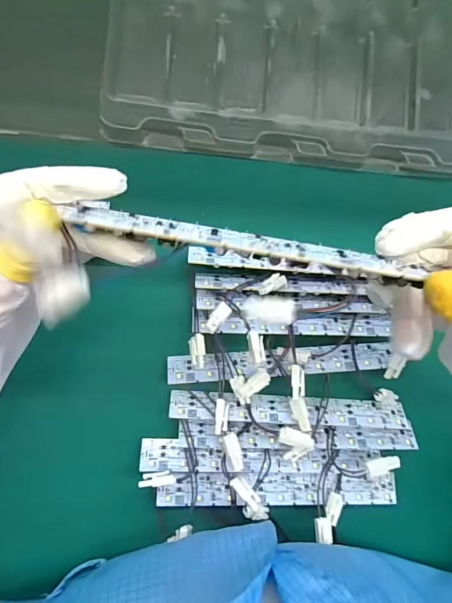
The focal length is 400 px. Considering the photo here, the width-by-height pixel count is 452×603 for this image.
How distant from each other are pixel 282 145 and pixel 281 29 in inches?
4.33

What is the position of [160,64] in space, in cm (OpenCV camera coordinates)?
(-5.5, -20.1, 33.8)

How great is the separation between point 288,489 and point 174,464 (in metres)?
0.09

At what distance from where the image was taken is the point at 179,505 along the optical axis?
0.31 meters

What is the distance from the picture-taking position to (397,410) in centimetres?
33.2

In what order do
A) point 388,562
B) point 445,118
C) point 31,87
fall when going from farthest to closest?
point 31,87 > point 445,118 > point 388,562

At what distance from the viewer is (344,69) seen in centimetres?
35.4

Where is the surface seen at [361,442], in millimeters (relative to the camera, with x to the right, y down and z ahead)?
(110, 115, 323)

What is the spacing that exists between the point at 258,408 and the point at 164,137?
23.4 centimetres

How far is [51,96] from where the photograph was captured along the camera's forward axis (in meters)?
0.44

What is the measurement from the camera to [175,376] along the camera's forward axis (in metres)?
0.31

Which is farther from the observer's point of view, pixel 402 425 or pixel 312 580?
pixel 402 425

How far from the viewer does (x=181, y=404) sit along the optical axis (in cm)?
31.4

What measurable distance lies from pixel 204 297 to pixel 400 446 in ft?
0.65

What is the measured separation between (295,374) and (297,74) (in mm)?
260

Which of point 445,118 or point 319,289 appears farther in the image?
point 445,118

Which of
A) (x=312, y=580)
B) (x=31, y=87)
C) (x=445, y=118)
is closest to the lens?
(x=312, y=580)

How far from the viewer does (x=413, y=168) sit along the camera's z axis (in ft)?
1.13

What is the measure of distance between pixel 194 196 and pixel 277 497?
10.03 inches

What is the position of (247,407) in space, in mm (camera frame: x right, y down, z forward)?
(17, 84, 318)

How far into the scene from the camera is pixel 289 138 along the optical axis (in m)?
0.33

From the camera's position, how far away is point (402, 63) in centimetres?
35.7

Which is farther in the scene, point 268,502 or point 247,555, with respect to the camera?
point 268,502
